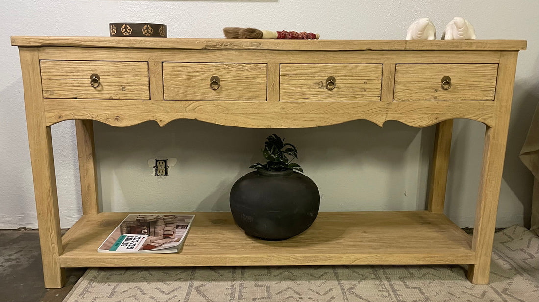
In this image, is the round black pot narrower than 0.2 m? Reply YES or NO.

NO

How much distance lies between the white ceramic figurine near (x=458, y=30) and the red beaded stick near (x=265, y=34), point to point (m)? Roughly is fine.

0.7 m

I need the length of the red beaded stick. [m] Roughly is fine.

0.3 m

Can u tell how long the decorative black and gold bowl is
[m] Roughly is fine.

0.2 m

